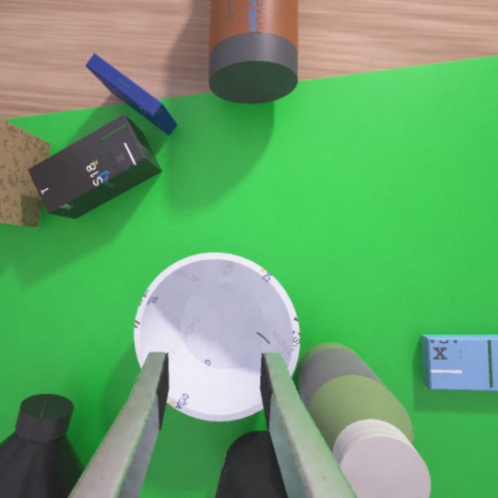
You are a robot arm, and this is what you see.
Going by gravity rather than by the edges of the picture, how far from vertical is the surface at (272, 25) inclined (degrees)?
64°.

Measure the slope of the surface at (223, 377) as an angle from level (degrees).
48°.

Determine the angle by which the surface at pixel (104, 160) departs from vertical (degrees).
90°.

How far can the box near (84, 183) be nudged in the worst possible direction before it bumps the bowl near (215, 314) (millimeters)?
64 mm.

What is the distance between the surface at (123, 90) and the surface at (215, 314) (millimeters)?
151 mm.

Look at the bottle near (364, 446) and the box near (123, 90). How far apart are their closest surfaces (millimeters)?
171 mm.

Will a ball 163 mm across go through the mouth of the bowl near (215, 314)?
No.

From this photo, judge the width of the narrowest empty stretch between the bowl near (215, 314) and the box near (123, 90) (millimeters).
86 mm.

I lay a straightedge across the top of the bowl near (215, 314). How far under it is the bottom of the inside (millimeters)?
32 mm.

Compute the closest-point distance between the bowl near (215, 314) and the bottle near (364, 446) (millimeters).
7 mm.

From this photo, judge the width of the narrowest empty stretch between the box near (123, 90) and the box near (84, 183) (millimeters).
9 mm.

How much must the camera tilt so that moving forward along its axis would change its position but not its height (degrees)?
86°.

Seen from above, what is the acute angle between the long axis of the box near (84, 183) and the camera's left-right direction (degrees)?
27°.

